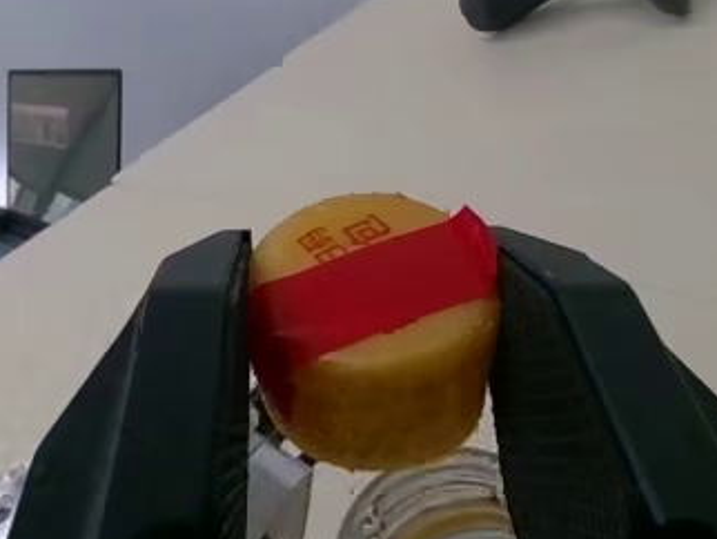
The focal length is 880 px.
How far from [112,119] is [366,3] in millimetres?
299

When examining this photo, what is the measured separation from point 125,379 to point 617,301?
0.042m

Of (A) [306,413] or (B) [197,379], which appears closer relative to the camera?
(B) [197,379]

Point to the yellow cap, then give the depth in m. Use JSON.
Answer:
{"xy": [372, 332], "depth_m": 0.087}

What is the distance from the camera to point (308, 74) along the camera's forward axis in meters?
0.806

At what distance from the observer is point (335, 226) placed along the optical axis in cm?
9.7

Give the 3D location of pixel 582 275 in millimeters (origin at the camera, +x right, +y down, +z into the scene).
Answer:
(20, 0, 82)

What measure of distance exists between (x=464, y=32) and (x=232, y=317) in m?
0.703

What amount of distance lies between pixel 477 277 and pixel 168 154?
720 millimetres

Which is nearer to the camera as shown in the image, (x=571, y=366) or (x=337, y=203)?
(x=571, y=366)

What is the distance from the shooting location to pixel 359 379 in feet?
0.279

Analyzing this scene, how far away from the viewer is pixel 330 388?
86 millimetres

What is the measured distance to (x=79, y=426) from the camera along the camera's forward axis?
0.067 meters

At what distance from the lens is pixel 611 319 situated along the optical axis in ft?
0.250

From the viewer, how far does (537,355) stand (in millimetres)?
82

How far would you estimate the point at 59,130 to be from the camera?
997mm

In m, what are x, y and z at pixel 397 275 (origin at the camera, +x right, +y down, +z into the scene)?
(0.004, 0.000, 0.091)
